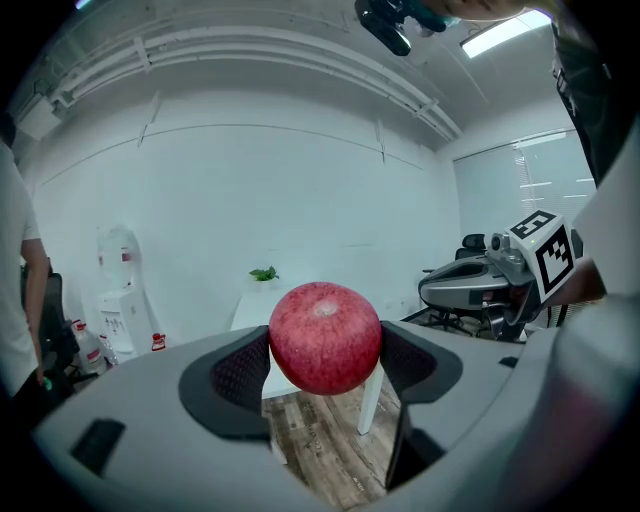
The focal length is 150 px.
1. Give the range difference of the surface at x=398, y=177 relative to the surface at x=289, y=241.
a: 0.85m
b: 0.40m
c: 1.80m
b
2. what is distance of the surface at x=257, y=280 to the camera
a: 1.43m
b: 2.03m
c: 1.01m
c
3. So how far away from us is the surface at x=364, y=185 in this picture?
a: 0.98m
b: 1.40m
b
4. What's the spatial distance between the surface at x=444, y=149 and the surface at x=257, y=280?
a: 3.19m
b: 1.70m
a
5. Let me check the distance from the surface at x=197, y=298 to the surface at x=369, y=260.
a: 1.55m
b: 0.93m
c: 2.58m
a
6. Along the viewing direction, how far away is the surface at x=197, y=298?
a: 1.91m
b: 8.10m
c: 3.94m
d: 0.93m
d
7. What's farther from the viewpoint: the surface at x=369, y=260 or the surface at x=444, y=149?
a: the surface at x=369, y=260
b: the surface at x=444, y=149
b
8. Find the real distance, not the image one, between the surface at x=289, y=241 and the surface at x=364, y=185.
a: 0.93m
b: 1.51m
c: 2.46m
a
